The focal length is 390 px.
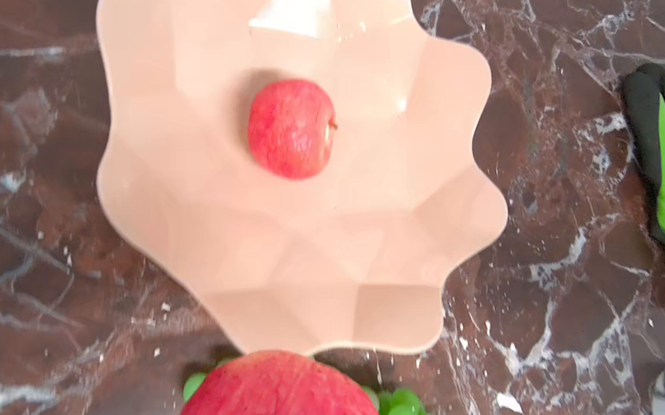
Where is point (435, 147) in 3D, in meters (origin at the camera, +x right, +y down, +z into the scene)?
(0.071, -0.038, 0.297)

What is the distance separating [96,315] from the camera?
0.20 m

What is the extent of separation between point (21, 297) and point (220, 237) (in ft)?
0.38

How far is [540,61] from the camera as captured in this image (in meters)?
0.44

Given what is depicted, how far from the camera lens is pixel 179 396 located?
21.3 centimetres

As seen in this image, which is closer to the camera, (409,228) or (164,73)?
(164,73)

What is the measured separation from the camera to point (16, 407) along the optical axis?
0.17m

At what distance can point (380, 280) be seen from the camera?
0.849 ft

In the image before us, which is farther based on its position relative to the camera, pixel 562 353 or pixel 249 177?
pixel 562 353

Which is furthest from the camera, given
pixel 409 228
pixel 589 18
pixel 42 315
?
pixel 589 18

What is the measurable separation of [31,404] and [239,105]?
0.21 meters

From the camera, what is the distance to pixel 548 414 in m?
0.34

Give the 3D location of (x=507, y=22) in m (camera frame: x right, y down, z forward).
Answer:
(0.164, -0.164, 0.428)

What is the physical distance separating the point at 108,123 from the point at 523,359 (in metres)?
0.36

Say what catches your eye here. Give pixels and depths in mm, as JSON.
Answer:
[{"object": "held apple", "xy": [265, 407], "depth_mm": 74}]

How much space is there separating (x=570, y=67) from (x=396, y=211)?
0.29 meters

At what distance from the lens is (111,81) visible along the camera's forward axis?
0.609 feet

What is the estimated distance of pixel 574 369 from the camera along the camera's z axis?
14.34 inches
